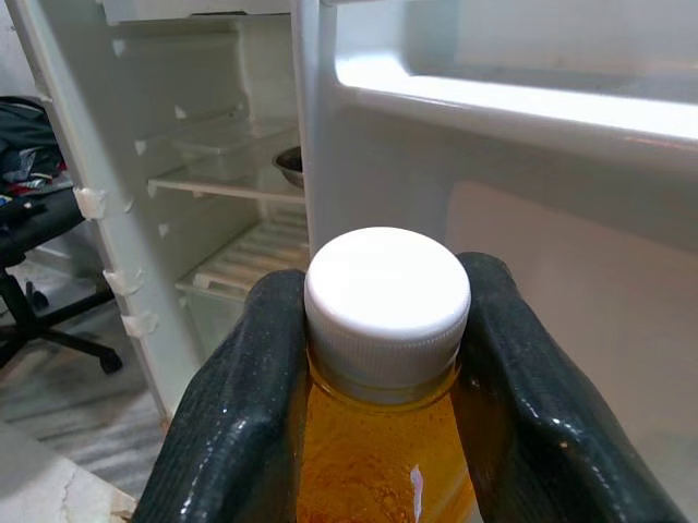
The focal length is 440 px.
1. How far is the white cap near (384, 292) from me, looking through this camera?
Estimated at 7.1 centimetres.
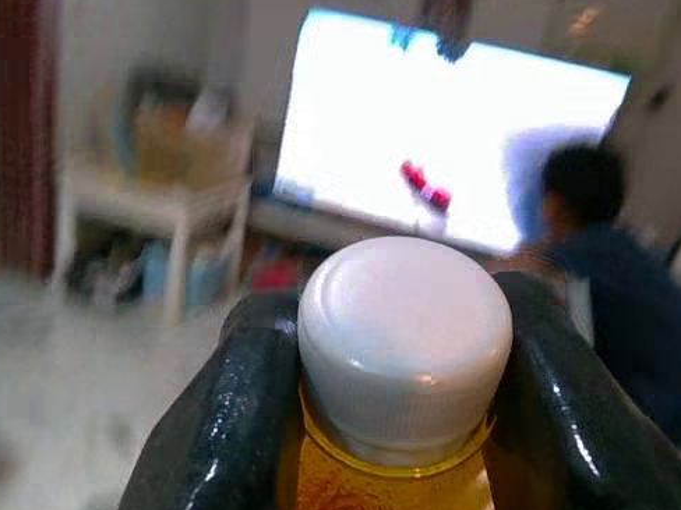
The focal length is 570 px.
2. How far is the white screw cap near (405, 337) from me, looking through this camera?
Estimated at 6.8 centimetres.
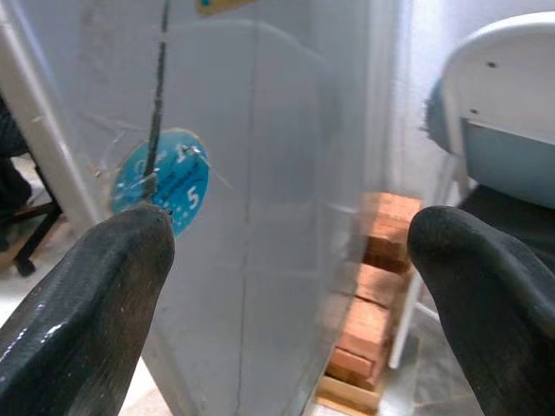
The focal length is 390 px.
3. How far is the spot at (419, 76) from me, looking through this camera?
Estimated at 88.6 centimetres.
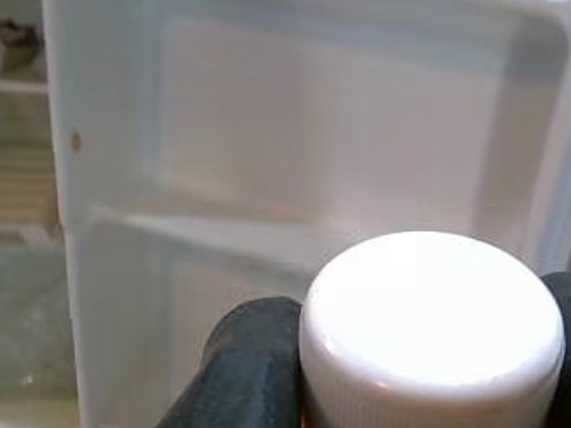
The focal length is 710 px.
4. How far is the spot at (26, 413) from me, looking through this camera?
Estimated at 86.5 centimetres.
